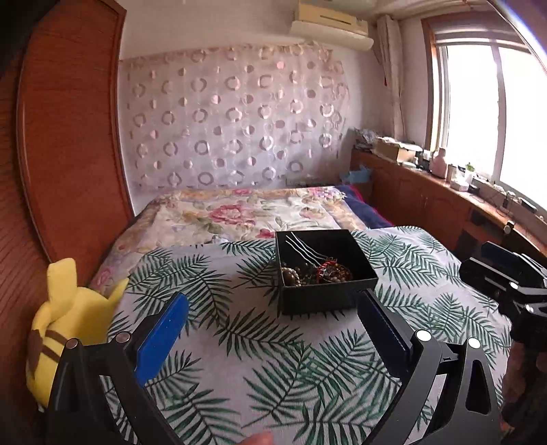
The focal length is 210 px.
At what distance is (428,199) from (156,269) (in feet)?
5.278

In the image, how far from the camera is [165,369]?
0.605 feet

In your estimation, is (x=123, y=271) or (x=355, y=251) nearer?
(x=355, y=251)

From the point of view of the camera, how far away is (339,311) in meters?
0.268

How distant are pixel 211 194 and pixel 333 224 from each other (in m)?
0.839

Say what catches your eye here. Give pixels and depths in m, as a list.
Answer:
- box [325,270]: 0.298 m
- leaf-print cloth [239,342]: 0.229 m
- white cloth [239,359]: 0.208 m

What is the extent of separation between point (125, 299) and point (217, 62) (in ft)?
6.821

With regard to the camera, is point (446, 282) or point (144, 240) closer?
point (446, 282)

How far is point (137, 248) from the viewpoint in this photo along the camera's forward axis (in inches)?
29.90

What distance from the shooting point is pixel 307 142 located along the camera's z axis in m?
1.989

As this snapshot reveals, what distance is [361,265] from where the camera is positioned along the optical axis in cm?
29.1

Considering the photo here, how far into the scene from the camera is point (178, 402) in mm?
151

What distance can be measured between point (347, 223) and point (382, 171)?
3.269 ft

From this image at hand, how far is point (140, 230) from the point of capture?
905mm

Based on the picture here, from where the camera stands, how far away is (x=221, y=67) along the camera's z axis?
146.9cm

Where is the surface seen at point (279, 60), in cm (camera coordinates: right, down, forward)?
(6.0, -165.3, 151.8)

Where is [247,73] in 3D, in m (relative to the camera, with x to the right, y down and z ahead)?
(-0.240, -1.496, 1.547)

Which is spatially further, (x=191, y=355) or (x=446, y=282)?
(x=446, y=282)
